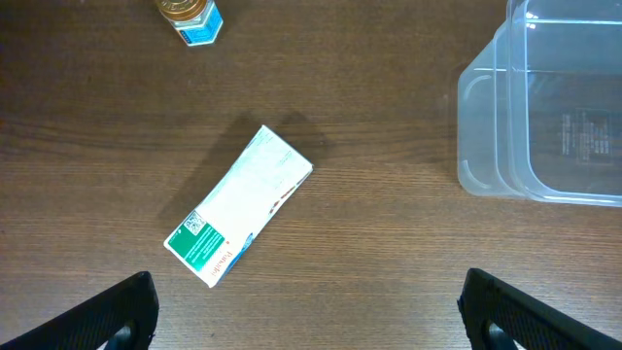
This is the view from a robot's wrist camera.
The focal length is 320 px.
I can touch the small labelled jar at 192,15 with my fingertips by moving 3.7 inches left, 3.0 inches up and 8.2 inches forward.
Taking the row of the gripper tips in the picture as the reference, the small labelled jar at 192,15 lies above it.
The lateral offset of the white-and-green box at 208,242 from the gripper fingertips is 2.9 inches left.
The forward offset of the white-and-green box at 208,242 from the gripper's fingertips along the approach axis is 4.5 inches.
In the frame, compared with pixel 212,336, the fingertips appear higher.
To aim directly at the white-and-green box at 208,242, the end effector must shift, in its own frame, down.
